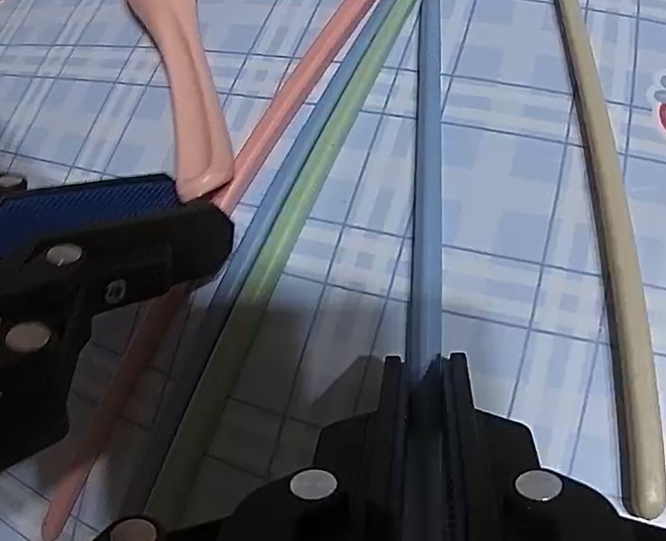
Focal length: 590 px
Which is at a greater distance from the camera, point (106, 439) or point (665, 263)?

point (106, 439)

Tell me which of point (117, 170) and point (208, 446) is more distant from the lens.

point (117, 170)

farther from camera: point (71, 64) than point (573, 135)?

Yes.

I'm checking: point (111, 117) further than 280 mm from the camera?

No.

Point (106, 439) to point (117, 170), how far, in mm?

85

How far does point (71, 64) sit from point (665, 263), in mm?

219

